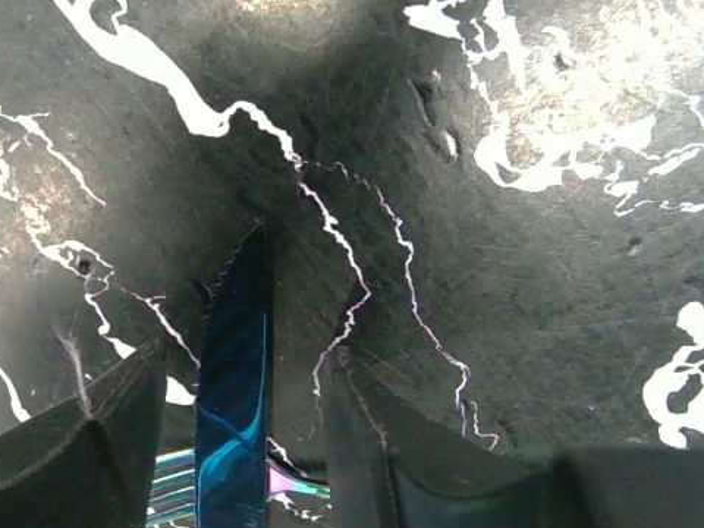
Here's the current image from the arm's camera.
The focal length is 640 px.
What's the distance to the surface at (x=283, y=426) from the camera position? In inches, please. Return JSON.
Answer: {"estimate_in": 6.4}
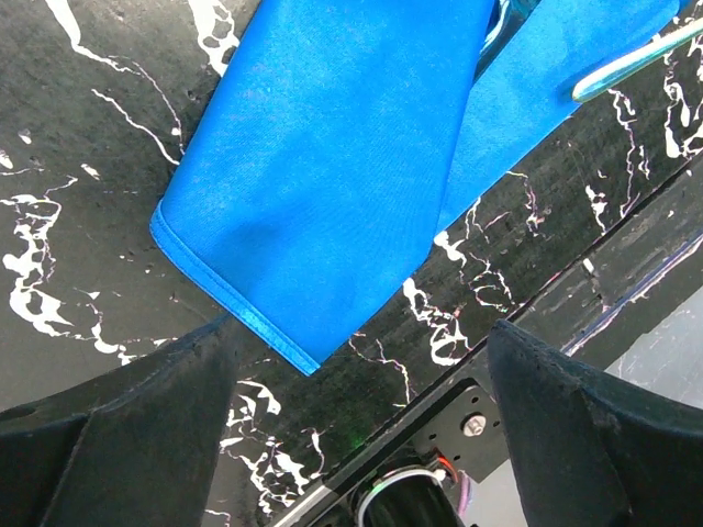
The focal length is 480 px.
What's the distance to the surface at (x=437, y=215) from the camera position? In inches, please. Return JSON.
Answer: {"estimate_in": 9.2}
